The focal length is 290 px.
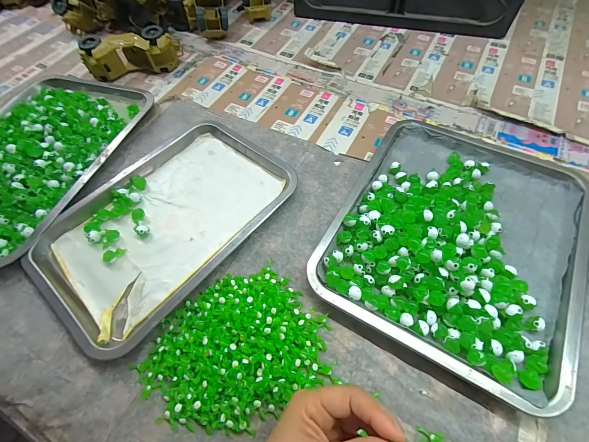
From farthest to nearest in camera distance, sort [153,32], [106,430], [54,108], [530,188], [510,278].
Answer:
[153,32] > [54,108] > [530,188] > [510,278] > [106,430]

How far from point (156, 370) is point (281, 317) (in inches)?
5.29

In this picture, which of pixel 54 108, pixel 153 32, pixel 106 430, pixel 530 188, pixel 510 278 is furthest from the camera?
pixel 153 32

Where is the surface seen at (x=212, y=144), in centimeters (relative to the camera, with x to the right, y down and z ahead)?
(-12.9, -12.1, 45.8)

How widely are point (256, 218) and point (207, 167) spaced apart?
0.428 ft

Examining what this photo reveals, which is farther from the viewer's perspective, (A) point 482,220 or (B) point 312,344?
(A) point 482,220

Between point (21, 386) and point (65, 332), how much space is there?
2.23 inches

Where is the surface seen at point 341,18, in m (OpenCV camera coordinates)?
(0.103, -0.439, 0.631)

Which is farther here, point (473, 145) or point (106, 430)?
point (473, 145)

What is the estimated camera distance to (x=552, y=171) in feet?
1.259

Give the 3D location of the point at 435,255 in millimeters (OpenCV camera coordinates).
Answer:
(149, 36, 307)

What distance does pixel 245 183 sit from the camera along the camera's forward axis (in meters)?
0.414

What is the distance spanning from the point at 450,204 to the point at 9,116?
26.98 inches

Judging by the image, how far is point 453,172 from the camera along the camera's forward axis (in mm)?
398

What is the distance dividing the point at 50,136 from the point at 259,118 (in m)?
0.329

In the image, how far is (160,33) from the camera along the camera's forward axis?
0.536 metres

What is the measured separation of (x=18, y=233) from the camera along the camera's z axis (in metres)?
0.364

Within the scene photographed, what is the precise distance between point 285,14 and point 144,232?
578 millimetres

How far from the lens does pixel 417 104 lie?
0.485 meters

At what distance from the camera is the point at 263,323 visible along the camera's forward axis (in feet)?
0.977

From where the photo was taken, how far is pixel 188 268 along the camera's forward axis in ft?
1.152

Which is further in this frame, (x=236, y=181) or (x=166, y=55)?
(x=166, y=55)

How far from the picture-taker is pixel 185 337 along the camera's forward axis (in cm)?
29.5
